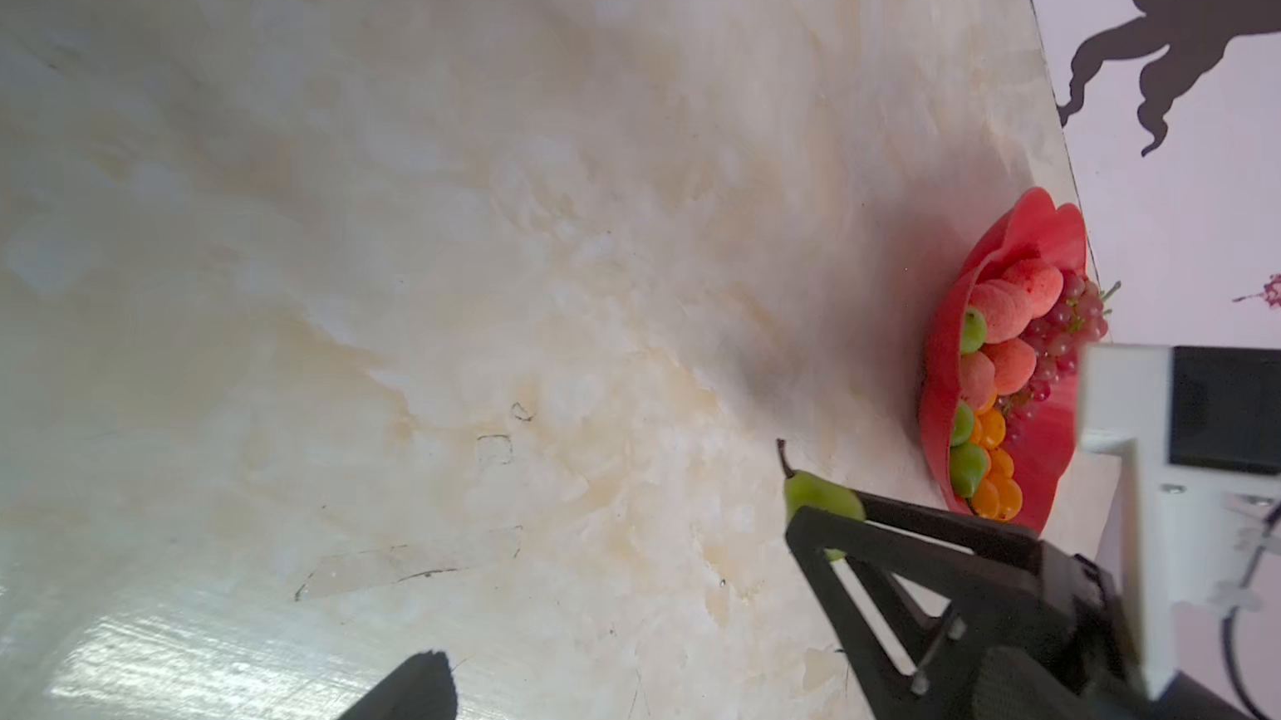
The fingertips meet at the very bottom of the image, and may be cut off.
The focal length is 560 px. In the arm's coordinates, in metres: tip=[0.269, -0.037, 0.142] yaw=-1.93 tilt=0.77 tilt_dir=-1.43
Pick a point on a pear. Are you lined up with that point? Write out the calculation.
Pear: pixel (819, 496)
Spot straight below the gripper: (457, 488)
Error right in the image ≈ 0.110 m
Error up in the image ≈ -0.009 m
Image right, in the arm's axes = (cos(yaw), sin(yaw)) = (cos(-1.93), sin(-1.93)) = (-0.352, -0.936)
Image up, in the arm's axes = (-sin(yaw), cos(yaw)) = (0.936, -0.352)
Move = error right · image right + error up · image up = 0.110 · (-0.352, -0.936) + (-0.009) · (0.936, -0.352) = (-0.047, -0.100) m
Target = tip + move = (0.269, -0.037) + (-0.047, -0.100) = (0.222, -0.137) m
Distance to move = √((-0.047)² + (-0.100)²) = 0.110 m
Lined up (within 0.02 m)? 0.110 ≥ 0.02, so no
